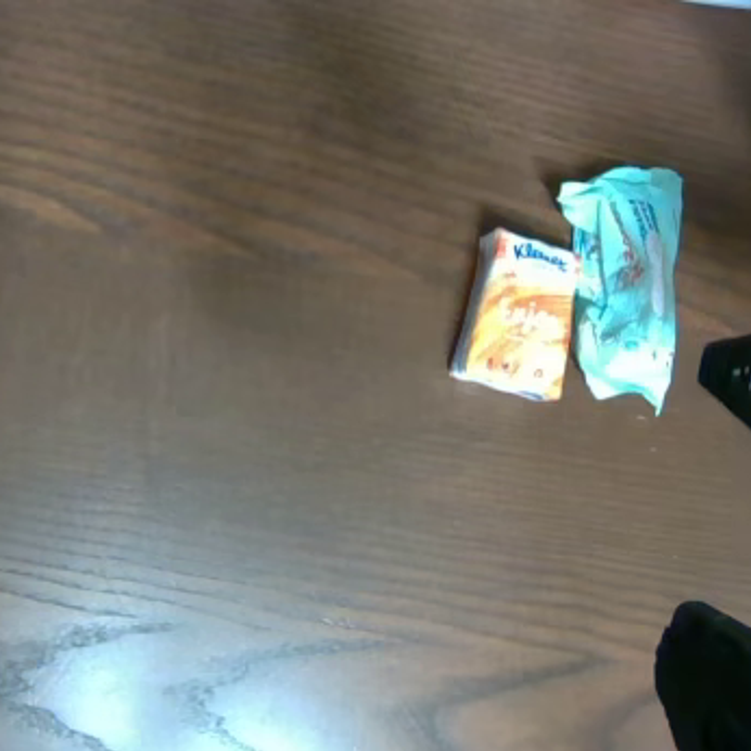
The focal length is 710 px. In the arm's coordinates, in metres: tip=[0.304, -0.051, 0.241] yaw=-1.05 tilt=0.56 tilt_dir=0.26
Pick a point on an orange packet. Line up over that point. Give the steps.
Orange packet: at (515, 337)
Where the gripper would land: (234, 503)
Error right in the picture: about 0.128 m
Error up in the picture: about 0.080 m
Picture right, in the arm's axes = (cos(yaw), sin(yaw)) = (cos(-1.05), sin(-1.05)) = (0.498, -0.867)
Picture up, in the arm's axes = (-sin(yaw), cos(yaw)) = (0.867, 0.498)
Move = error right * picture right + error up * picture up = 0.128 * (0.498, -0.867) + 0.080 * (0.867, 0.498) = (0.133, -0.071) m
Goal = tip + move = (0.304, -0.051) + (0.133, -0.071) = (0.437, -0.122) m
Distance to move = sqrt(0.133^2 + (-0.071)^2) = 0.151 m
Lined up before moving (within 0.02 m)? 0.151 >= 0.02, so no
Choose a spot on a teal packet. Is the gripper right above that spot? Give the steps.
Teal packet: at (621, 207)
Where the gripper would land: (234, 503)
Error right in the picture: about 0.179 m
Error up in the picture: about 0.144 m
Picture right, in the arm's axes = (cos(yaw), sin(yaw)) = (cos(-1.05), sin(-1.05)) = (0.498, -0.867)
Picture up, in the arm's axes = (-sin(yaw), cos(yaw)) = (0.867, 0.498)
Move = error right * picture right + error up * picture up = 0.179 * (0.498, -0.867) + 0.144 * (0.867, 0.498) = (0.214, -0.083) m
Goal = tip + move = (0.304, -0.051) + (0.214, -0.083) = (0.518, -0.134) m
Distance to move = sqrt(0.214^2 + (-0.083)^2) = 0.230 m
Lined up (within 0.02 m)? 0.230 >= 0.02, so no
